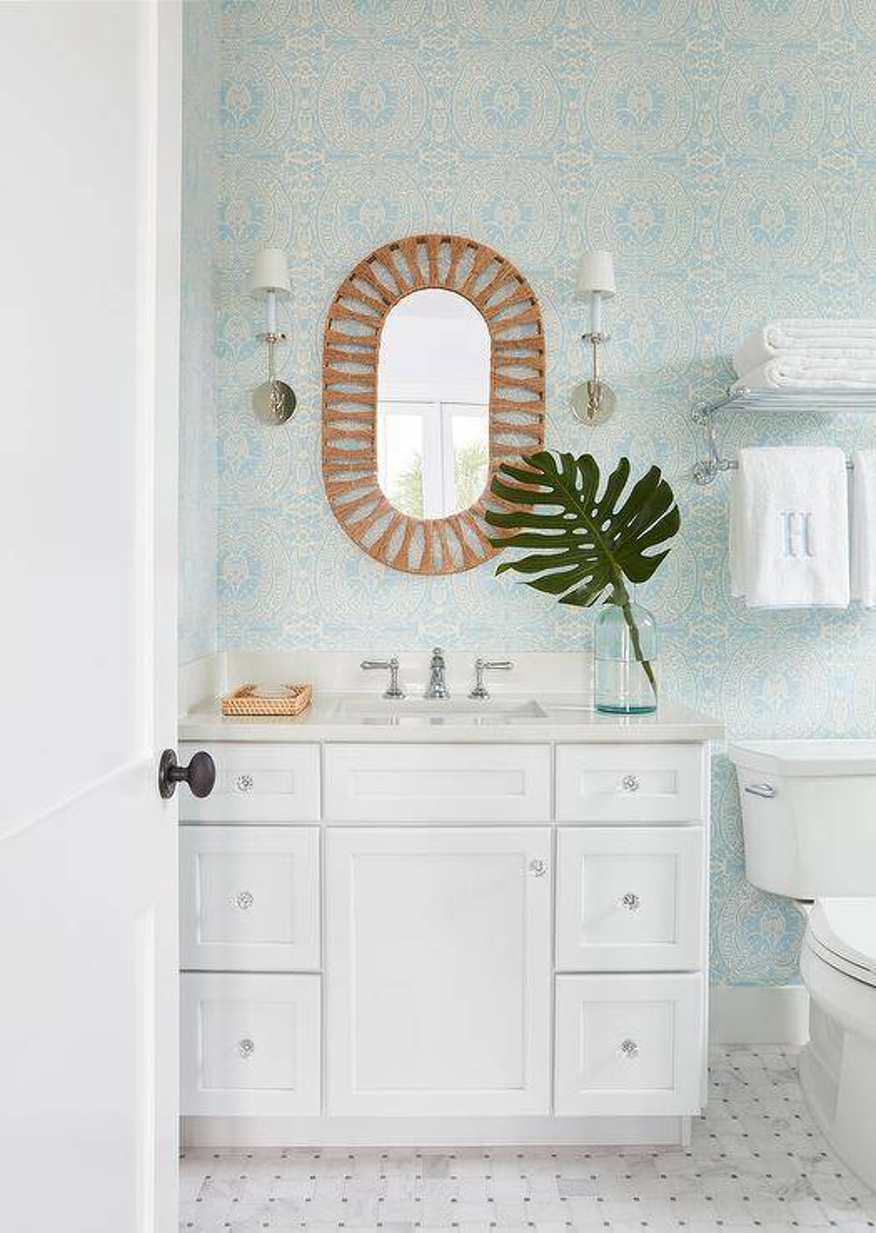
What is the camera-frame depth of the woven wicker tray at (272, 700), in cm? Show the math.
Edges: (221, 702), (312, 700)
Actual size across the view: about 19.4 cm
Size in pixels = sqrt((312 - 221)^2 + (702 - 700)^2) = 91 px
Focal length: about 960 px
Distance from the camera = focal length * actual size / size in pixels = 960 * 19.4 / 91 = 204.7 cm
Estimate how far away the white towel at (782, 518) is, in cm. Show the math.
Edges: (787, 446), (787, 610)
Actual size across the view: about 38.4 cm
Size in pixels = 610 - 446 = 164 px
Distance from the camera = focal length * actual size / size in pixels = 960 * 38.4 / 164 = 224.8 cm
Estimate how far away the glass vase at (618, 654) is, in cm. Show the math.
Edges: (634, 603), (634, 715)
Actual size across the view: about 25.5 cm
Size in pixels = 715 - 603 = 112 px
Distance from the camera = focal length * actual size / size in pixels = 960 * 25.5 / 112 = 218.6 cm
